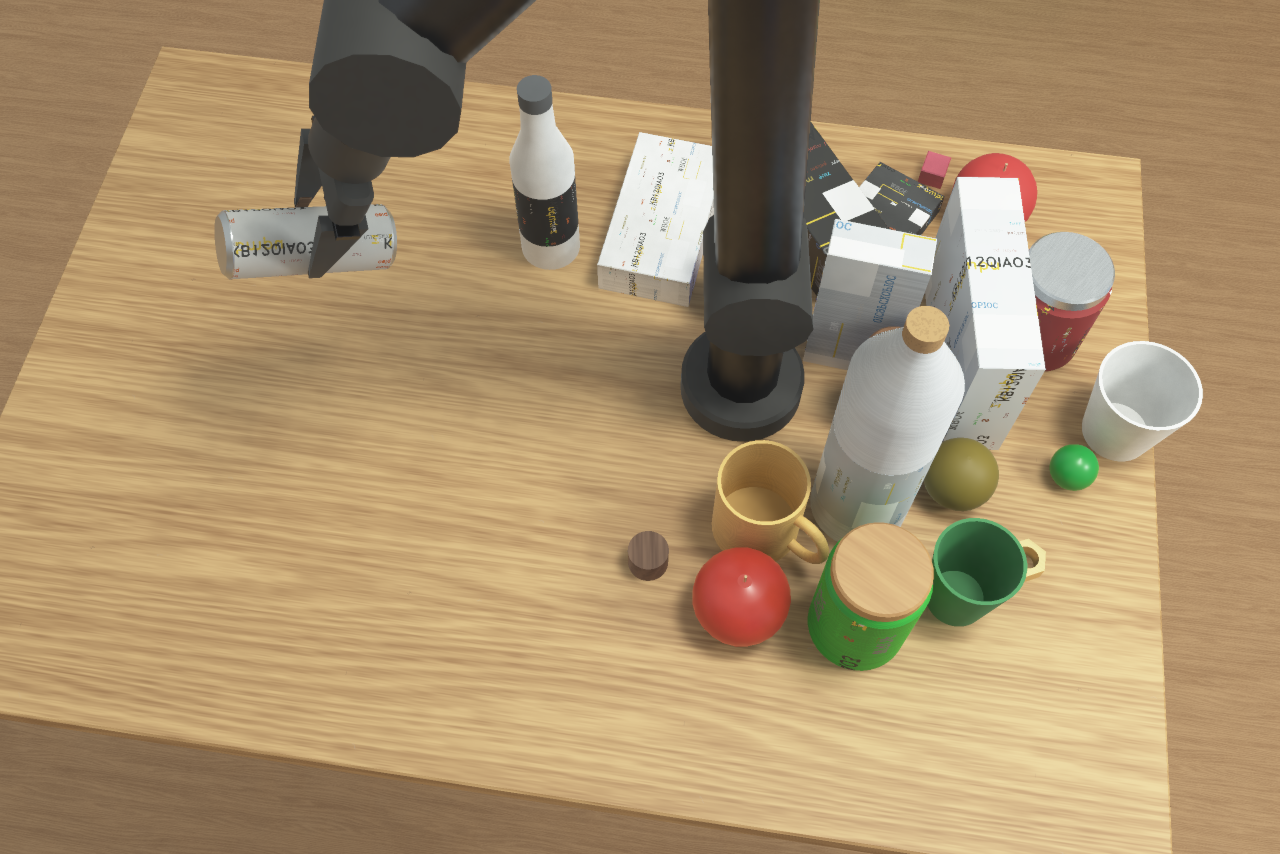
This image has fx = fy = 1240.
Q: Distance between the can at (292, 242) and the box at (659, 221) please
A rough figure will do.
A: 41 cm
Q: Distance between the cup at (975, 570) and the surface at (1084, 282) please
A rough figure will do.
A: 28 cm
Q: Distance between the surface at (812, 457) and the cylinder at (648, 555) please
A rough figure will do.
A: 19 cm
Q: Distance between the surface at (809, 562) and the surface at (1109, 422) please
A rough figure will do.
A: 30 cm
Q: Distance between the surface at (918, 191) and the surface at (431, 760) please
A rough figure will do.
A: 74 cm
Q: Distance of the cylinder at (648, 555) from the lens? A rough figure will do.
A: 109 cm
